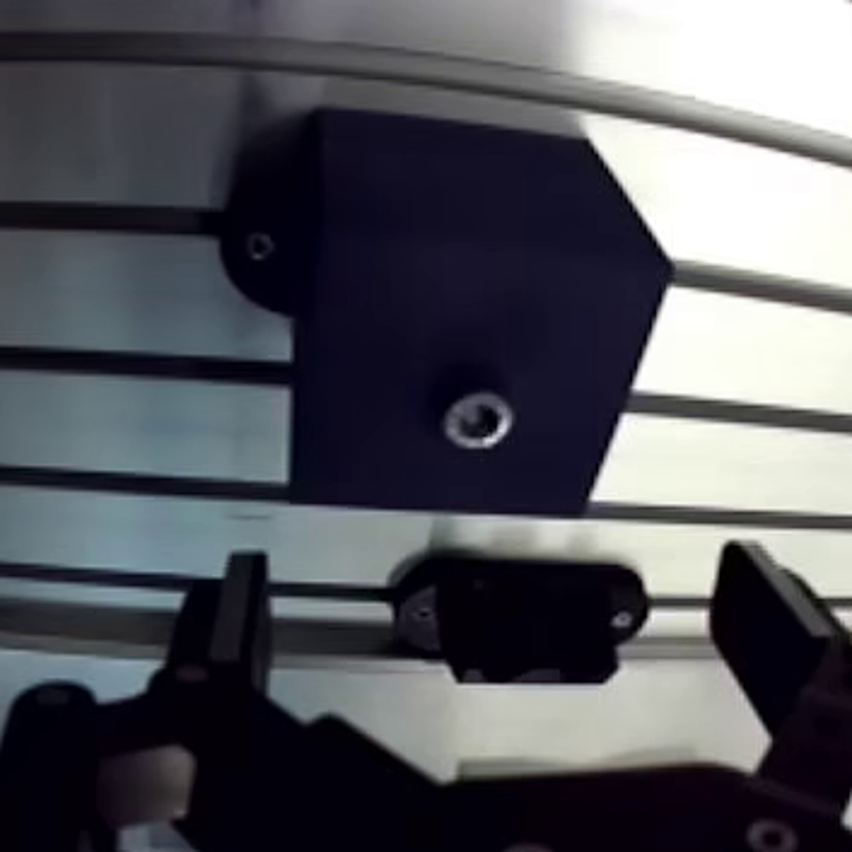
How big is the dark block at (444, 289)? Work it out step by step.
Actual size ≈ 9.6 cm
Edge pixels: (431, 508), (455, 125)
Size in pixels = sqrt((455 - 431)^2 + (508 - 125)^2) = 384 px
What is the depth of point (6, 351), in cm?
27.8
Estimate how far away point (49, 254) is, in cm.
25.1
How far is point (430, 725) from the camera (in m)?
0.401
